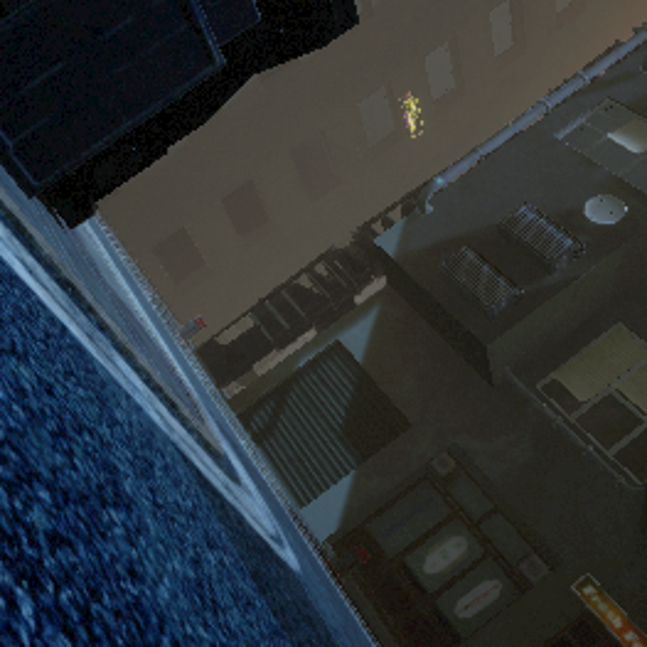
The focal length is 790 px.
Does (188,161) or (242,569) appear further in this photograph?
(188,161)

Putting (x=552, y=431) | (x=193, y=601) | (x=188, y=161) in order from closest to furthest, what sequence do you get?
(x=193, y=601), (x=552, y=431), (x=188, y=161)

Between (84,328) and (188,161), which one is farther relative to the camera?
(188,161)

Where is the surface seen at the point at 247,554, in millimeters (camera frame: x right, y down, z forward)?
(-413, 1114, 4121)

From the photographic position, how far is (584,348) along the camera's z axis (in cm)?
1488

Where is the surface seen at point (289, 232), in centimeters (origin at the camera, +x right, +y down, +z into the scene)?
(-145, -362, 3013)

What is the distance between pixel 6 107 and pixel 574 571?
37.2ft

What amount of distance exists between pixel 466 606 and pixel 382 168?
66.2ft

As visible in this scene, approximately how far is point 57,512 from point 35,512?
0.43ft

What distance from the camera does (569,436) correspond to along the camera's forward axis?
1368cm

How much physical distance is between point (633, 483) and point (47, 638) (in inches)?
529

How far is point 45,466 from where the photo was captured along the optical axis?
1.72 meters

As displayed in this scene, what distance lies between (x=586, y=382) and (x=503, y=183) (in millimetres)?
3755

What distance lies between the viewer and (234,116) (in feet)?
81.3

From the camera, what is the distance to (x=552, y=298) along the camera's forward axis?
45.0 feet

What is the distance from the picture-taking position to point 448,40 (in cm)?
2820

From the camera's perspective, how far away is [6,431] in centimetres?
160

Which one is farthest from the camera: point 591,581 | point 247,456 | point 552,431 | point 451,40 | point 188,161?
point 451,40

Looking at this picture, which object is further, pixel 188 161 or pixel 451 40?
pixel 451 40

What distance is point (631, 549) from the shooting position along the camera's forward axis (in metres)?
13.1

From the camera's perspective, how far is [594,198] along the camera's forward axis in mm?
14367

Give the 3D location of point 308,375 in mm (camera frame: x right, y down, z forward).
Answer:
(-396, 903, 15843)

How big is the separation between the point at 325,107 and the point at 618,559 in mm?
18062
